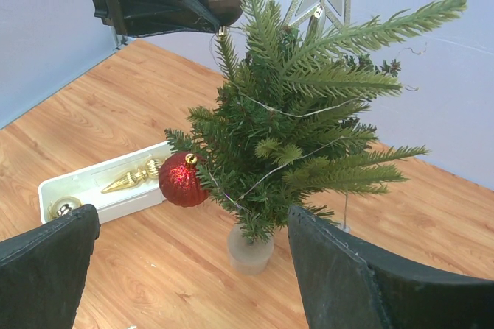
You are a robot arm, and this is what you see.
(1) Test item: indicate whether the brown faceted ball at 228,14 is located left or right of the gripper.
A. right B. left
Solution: A.
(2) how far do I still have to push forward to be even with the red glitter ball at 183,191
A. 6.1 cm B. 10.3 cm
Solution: B.
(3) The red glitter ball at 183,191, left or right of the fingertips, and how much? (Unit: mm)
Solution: left: 13 mm
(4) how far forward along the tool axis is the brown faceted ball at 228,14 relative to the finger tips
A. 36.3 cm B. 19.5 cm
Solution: B.
